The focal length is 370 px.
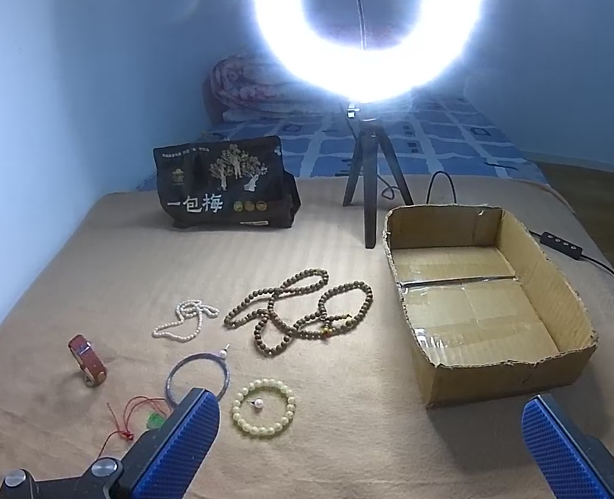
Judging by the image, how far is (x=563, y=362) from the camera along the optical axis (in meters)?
0.241

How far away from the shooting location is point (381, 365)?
0.338m

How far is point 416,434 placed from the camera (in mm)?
271

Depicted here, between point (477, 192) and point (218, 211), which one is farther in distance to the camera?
point (477, 192)

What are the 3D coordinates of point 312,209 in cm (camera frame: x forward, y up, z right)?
(62.5, 6.8, 0.9)

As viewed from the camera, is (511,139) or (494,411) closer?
(494,411)

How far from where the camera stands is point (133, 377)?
0.359m

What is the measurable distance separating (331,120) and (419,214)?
2.605 ft

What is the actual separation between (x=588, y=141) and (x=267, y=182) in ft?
6.242

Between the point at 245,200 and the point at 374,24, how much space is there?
0.319 m

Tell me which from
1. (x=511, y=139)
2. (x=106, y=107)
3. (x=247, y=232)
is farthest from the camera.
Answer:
(x=511, y=139)

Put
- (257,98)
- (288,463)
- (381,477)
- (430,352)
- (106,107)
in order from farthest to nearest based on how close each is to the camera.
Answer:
(257,98) > (106,107) > (430,352) > (288,463) > (381,477)

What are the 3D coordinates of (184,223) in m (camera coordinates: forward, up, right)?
(0.625, 0.048, -0.218)

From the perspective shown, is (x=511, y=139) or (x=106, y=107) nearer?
(x=106, y=107)

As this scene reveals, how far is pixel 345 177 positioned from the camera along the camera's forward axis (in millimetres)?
719

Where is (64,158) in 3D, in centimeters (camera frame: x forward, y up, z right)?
(63.7, 20.1, -52.0)

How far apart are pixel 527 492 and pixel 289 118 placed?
4.050 ft

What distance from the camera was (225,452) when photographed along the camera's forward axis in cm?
28.0

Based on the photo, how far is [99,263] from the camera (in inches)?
22.15

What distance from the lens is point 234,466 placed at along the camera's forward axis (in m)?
0.267

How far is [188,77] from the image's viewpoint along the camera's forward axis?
3.623ft

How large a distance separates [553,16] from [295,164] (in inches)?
61.07

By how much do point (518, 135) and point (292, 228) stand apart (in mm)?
1609
